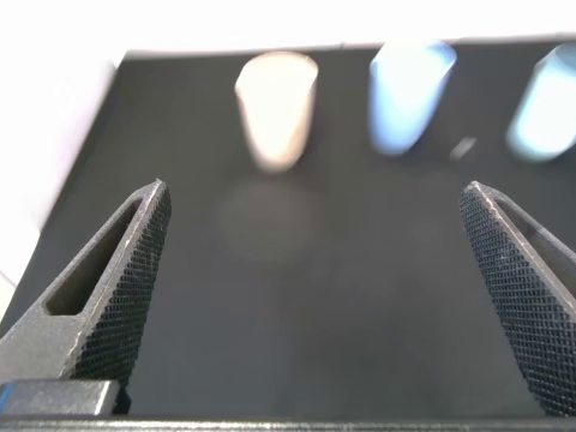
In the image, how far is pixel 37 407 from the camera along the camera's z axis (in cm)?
6.0

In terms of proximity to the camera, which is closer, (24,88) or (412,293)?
(412,293)

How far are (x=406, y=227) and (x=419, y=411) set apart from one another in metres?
0.175

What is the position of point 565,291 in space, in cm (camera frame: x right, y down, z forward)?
(5.8, 1.6, 8.1)

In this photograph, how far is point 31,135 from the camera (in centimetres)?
42.1

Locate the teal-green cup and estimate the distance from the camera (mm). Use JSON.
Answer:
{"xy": [565, 99], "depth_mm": 399}

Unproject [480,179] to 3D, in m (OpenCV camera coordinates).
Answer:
(0.218, -0.041, 0.441)

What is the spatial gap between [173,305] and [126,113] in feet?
1.119

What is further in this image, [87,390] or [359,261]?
[359,261]

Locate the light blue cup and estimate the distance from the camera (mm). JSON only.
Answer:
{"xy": [409, 96], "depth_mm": 409}

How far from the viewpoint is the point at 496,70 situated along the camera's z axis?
0.602 m

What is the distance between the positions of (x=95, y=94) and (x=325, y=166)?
1.208 feet

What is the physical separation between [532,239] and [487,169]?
0.398m

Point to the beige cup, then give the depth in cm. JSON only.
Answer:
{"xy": [276, 106], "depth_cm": 38.6}

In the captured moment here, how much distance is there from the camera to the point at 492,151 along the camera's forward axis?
0.472m

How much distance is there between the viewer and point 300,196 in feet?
1.414

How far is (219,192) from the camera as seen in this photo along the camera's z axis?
43.9cm

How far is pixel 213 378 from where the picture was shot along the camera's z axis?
11.89 inches

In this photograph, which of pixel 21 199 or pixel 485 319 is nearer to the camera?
pixel 485 319

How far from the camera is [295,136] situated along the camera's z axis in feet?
1.387
